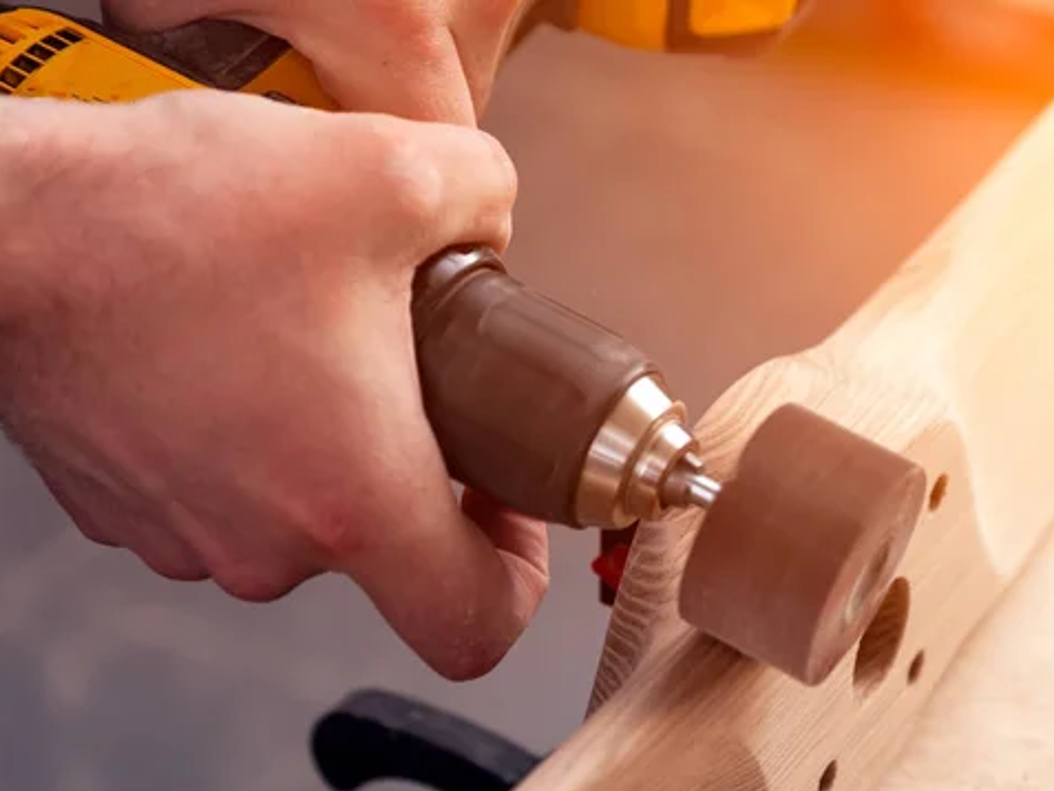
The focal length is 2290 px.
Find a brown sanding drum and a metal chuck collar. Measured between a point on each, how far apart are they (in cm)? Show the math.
Brown sanding drum: at (803, 544), depth ≈ 45.7 cm
Metal chuck collar: at (644, 462), depth ≈ 47.0 cm
Offset in the image plane ≈ 3.6 cm
Depth offset = 47.0 − 45.7 = 1.3 cm
Straight-line distance = √(offset in the image plane² + depth offset²) = √(3.6² + 1.3²) = 3.8 cm
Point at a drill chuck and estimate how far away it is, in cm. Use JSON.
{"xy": [546, 403], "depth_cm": 46.9}
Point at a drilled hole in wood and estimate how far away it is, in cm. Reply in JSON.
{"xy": [882, 637], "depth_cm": 54.3}
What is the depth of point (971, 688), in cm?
58.4
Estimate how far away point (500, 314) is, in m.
0.48
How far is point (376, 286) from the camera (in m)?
0.47
